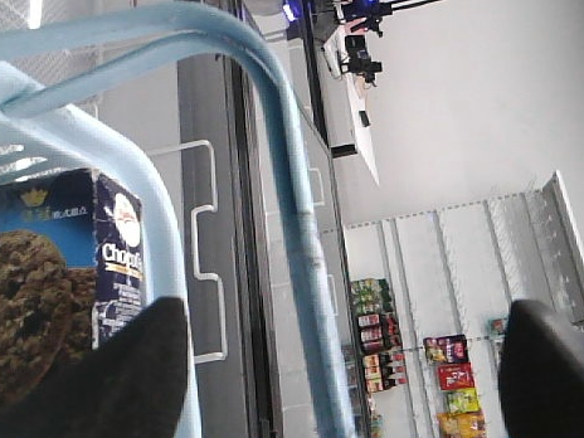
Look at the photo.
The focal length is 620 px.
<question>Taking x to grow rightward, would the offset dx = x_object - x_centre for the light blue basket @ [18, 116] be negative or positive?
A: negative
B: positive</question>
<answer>A</answer>
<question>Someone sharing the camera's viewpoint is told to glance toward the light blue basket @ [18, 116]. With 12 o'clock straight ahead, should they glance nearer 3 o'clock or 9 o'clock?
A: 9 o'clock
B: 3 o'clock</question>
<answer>A</answer>
